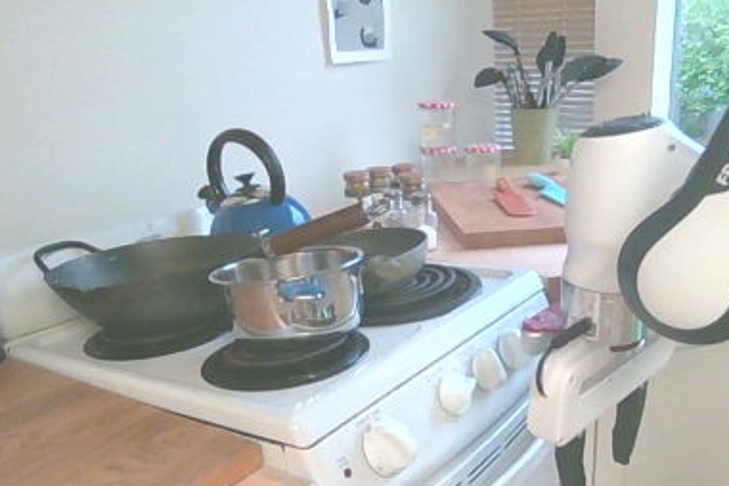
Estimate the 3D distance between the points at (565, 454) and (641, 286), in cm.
23.6
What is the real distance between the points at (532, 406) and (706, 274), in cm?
20.9
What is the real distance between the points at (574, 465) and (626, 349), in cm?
12.1
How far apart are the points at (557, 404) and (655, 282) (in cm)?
16.0
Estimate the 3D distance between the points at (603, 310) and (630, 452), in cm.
21.0
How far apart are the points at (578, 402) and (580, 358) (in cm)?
4.2
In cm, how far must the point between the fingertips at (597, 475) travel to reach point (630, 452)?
4.5
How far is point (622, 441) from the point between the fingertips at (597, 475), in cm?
4.6
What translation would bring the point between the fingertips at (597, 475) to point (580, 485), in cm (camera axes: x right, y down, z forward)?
-2.6, 0.0, -4.9
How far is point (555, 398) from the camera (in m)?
0.625
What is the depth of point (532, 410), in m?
0.645
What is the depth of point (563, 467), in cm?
71.2
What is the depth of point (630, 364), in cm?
69.7
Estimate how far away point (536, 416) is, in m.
0.644
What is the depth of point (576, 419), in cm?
65.1
